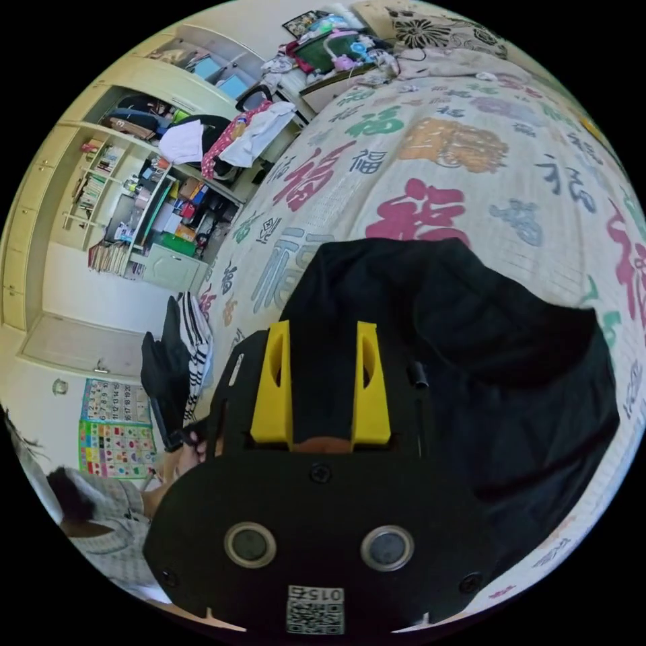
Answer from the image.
Distance from camera to the spot at pixel (x=242, y=424): does it exceed 50 mm? True or false? True
Looking at this photo, what's the depth of the spot at pixel (x=277, y=410) (millimetres)? A rough figure will do. Approximately 66 mm
Tell me the depth offset from the spot at pixel (x=436, y=475) to the spot at pixel (x=202, y=212). Report lengths in millimetres. A rough figure will do. Approximately 1708 mm
Am I right that the spot at pixel (x=235, y=256) is closer to the camera than the spot at pixel (x=405, y=251), or not? True or false? False
